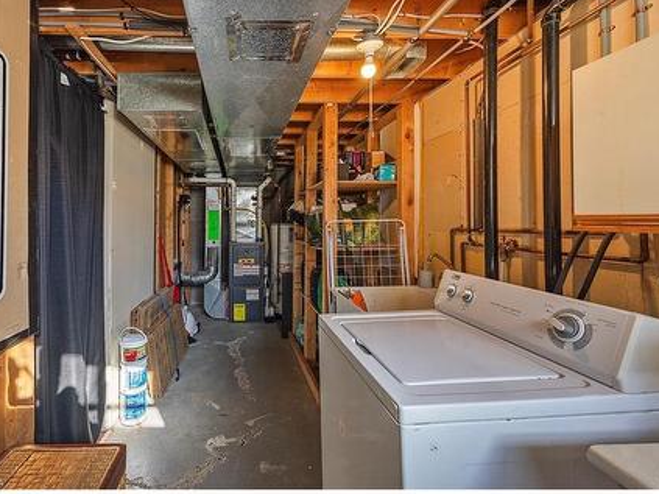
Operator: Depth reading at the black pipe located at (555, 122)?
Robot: Looking through the camera, the black pipe located at (555, 122) is about 1.53 metres away.
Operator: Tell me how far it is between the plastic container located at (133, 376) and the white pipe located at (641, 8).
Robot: The estimated distance from the white pipe located at (641, 8) to the plastic container located at (133, 376) is 2.81 metres.
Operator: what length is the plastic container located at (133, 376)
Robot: Measured end to end, the plastic container located at (133, 376) is approximately 0.57 metres.
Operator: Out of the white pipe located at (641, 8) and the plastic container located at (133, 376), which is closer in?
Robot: From the camera's viewpoint, the closer of the white pipe located at (641, 8) and the plastic container located at (133, 376) is the white pipe.
